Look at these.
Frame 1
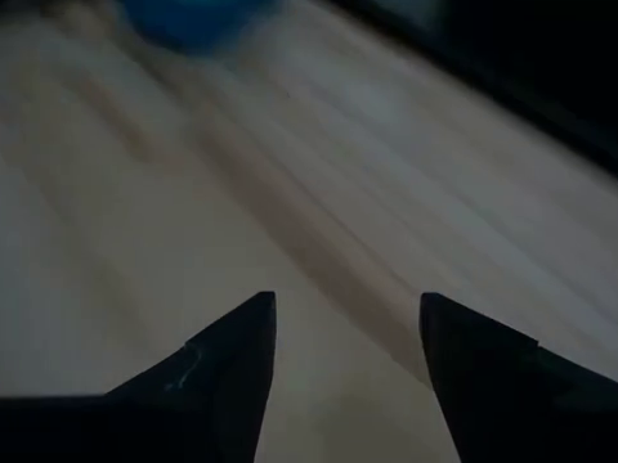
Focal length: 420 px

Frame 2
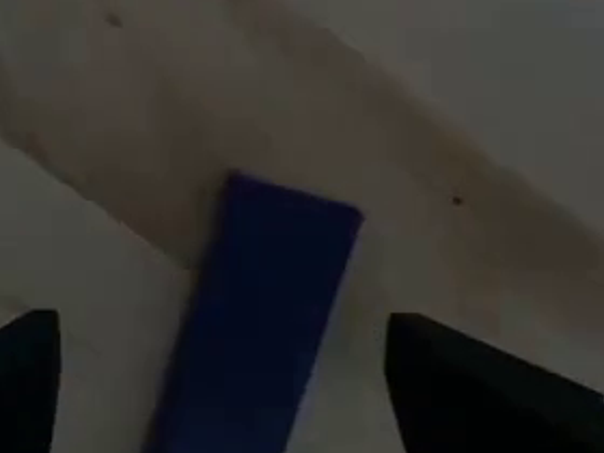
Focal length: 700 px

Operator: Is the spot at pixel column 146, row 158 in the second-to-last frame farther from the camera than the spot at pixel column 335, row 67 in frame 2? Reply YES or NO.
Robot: YES
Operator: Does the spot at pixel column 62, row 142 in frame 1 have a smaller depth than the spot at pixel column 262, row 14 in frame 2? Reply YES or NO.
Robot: NO
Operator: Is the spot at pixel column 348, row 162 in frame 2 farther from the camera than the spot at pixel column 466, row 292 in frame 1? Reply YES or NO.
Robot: NO
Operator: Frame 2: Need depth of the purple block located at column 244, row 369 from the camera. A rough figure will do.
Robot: Approximately 14cm
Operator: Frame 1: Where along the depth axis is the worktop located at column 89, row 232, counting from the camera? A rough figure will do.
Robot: Approximately 33cm
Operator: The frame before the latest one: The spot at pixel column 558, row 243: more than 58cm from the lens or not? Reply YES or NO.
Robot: NO
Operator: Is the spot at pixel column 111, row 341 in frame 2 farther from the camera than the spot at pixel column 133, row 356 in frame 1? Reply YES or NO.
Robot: NO
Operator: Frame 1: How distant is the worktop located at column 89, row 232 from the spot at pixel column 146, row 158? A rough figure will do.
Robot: Approximately 9cm
